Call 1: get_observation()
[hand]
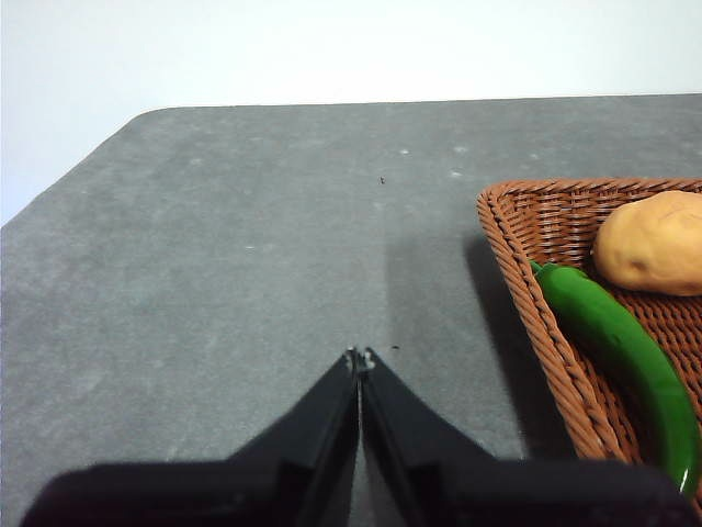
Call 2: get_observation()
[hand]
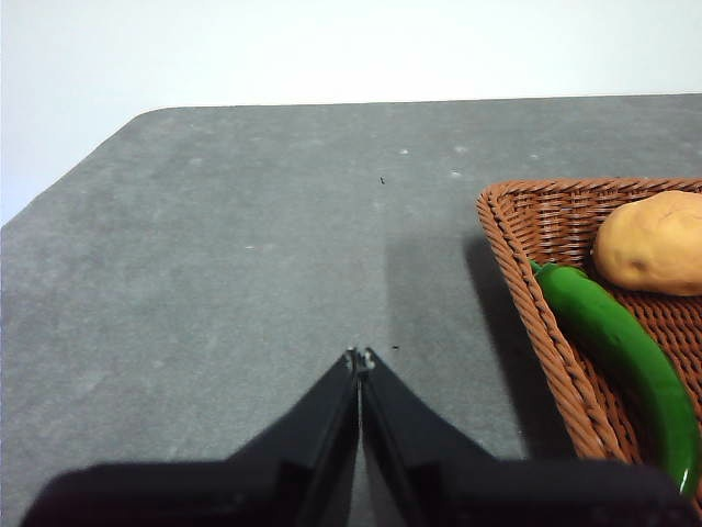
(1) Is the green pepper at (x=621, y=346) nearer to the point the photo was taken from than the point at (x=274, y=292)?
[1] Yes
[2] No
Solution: 1
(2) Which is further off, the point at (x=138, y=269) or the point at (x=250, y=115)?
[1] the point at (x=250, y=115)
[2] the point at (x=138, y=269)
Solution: 1
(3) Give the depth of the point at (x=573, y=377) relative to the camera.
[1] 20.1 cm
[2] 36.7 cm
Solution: 1
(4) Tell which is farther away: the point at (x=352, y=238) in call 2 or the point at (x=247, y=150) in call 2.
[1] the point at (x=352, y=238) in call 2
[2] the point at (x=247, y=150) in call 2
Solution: 2
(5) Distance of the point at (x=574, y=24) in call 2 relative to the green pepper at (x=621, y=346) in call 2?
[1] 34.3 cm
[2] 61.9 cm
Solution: 2
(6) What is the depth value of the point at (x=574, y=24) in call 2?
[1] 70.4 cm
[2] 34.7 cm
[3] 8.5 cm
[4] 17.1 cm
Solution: 1
